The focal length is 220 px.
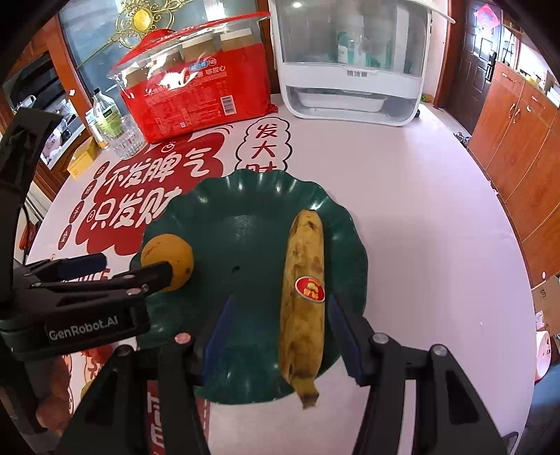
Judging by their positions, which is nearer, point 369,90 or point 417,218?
point 417,218

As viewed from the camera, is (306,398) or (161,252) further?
(161,252)

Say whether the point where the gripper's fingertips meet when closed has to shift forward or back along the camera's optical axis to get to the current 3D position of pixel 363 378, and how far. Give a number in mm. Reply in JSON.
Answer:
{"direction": "back", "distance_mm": 67}

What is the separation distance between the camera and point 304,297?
0.491 ft

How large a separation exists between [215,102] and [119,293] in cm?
36.8

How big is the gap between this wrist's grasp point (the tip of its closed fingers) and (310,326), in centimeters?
3.0

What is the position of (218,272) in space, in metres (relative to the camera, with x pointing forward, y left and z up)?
(0.201, 0.060, -0.031)

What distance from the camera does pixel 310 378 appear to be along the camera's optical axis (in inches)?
4.14

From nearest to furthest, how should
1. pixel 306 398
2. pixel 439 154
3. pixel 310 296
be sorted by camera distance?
pixel 306 398 → pixel 310 296 → pixel 439 154

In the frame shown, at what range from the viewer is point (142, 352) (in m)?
0.065

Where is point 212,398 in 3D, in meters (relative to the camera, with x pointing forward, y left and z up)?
(0.125, 0.052, -0.121)

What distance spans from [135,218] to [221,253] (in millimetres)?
174

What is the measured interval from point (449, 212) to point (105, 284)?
1.146ft

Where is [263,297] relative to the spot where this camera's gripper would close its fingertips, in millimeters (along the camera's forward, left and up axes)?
(55, 16, -14)

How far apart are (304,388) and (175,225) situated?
211mm

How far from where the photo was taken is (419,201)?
229mm

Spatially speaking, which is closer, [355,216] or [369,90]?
[355,216]

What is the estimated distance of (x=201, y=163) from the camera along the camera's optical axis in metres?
0.307

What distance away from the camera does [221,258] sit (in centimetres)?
20.8

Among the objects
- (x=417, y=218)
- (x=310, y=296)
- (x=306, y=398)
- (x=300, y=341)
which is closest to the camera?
(x=306, y=398)

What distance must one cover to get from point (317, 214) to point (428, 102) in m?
3.195

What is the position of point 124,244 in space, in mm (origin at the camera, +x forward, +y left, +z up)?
(244, 222, -6)

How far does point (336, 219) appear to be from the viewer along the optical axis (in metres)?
0.195

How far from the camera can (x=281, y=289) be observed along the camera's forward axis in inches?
7.32

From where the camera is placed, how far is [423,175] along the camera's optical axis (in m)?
0.251

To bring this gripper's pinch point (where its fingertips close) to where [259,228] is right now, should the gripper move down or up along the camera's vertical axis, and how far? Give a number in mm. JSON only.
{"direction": "up", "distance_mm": 49}

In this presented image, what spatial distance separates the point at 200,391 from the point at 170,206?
201 mm
